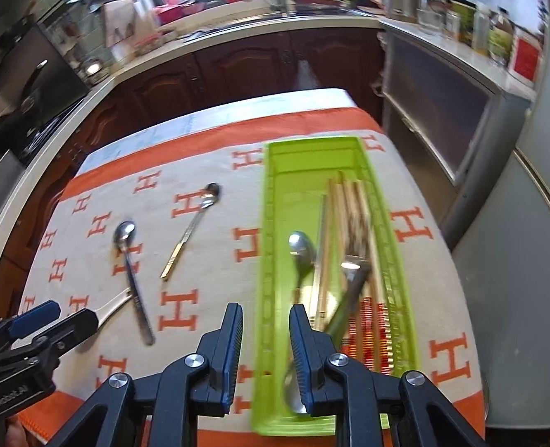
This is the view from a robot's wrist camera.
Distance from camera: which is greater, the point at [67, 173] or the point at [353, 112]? The point at [67, 173].
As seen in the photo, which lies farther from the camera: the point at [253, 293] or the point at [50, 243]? The point at [50, 243].
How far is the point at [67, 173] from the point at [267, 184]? About 0.678m.
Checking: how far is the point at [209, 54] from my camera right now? About 0.787m.
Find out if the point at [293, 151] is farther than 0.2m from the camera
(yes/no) Yes.
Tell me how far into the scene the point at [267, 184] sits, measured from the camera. About 0.269m.
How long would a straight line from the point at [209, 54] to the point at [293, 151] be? About 0.782m.
